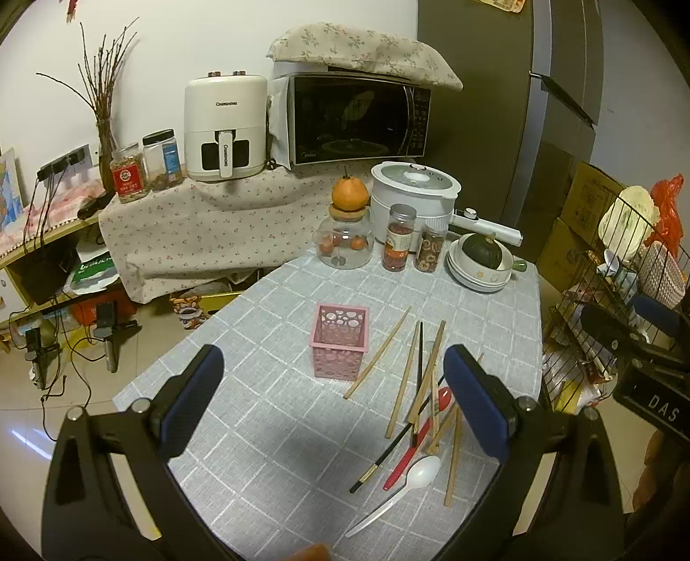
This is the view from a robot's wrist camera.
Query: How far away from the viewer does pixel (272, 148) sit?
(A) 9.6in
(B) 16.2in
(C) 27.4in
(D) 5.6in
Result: C
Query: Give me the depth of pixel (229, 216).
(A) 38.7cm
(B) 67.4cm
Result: B
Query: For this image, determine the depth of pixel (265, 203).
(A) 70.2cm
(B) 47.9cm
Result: A
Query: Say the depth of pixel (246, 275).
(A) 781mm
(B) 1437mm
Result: A
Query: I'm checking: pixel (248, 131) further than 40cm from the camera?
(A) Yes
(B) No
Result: A
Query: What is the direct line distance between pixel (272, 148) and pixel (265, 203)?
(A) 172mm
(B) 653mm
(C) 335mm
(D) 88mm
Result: A
